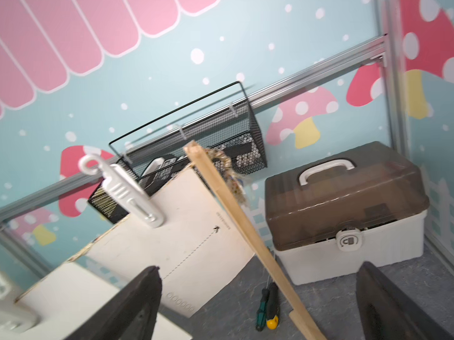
**Question:** From the wrist camera, does the storage box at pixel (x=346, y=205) show up left or right of the gripper?
A: right B: left
**Answer:** A

